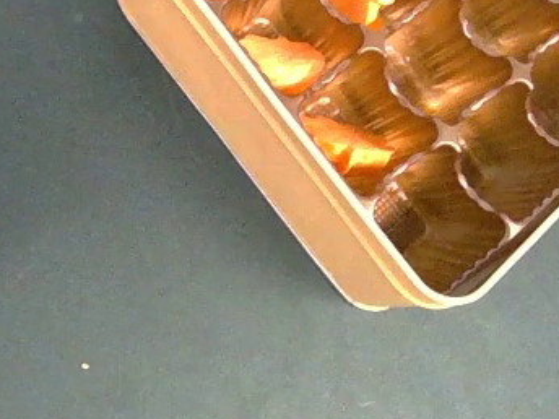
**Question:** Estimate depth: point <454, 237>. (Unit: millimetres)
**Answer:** 280

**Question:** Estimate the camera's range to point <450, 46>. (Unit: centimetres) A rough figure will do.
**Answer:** 28

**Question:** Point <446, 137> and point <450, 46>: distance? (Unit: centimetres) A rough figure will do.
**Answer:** 5

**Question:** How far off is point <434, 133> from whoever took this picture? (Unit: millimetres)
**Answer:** 260

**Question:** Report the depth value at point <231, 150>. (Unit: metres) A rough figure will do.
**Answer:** 0.28

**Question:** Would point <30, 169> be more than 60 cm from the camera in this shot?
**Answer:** Nope

